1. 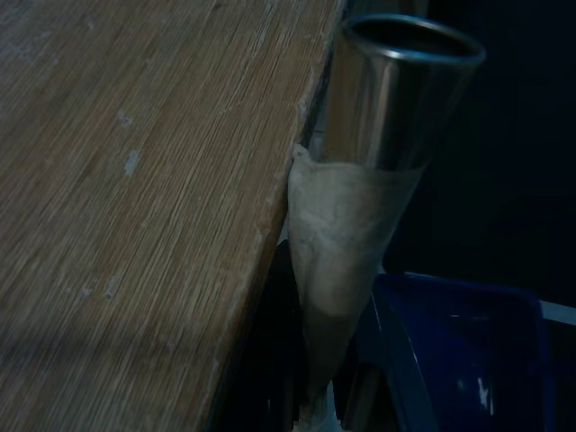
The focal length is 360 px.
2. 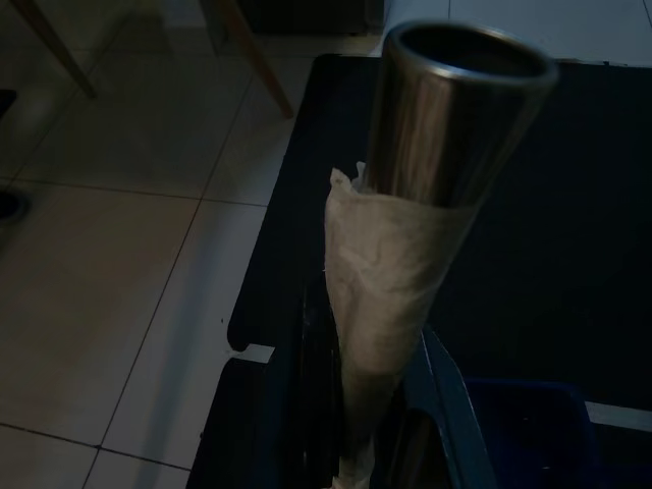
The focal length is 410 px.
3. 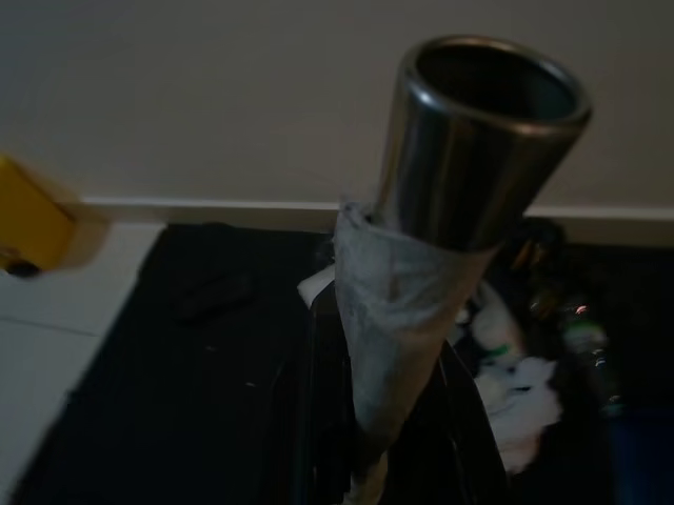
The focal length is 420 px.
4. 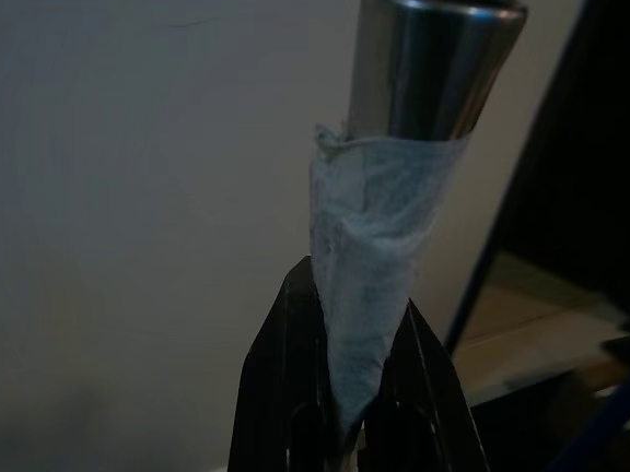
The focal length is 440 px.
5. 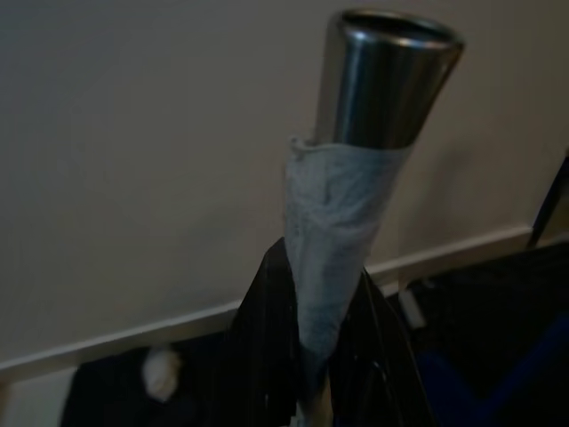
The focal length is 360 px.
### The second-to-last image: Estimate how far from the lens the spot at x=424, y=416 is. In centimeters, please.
6.3

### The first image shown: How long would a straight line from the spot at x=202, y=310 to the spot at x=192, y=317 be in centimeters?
0.2

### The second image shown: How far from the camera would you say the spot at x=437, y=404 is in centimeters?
6.5

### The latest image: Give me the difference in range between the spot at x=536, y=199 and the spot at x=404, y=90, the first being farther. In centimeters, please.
66.2

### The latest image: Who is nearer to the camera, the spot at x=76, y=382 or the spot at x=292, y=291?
spot at x=292, y=291

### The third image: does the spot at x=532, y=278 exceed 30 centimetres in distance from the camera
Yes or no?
Yes.

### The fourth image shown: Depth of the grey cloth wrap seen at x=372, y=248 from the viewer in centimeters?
6.0

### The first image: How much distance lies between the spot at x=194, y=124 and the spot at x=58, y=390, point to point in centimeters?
5.9

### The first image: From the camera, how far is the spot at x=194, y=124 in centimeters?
8.2

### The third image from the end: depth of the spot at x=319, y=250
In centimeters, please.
78.2

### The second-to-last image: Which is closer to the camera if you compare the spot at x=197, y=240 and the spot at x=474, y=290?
spot at x=197, y=240

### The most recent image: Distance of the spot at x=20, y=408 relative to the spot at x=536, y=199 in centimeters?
116.4

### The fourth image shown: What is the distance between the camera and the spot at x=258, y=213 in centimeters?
39.9

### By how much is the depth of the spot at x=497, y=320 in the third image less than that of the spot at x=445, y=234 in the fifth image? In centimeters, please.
11.6

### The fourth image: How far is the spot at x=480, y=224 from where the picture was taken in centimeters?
58.3

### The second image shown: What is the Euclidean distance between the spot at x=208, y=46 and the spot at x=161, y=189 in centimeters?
41.9

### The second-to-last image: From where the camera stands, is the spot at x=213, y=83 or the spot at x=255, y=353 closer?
spot at x=255, y=353

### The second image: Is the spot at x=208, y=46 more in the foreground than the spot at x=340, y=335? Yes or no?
No.

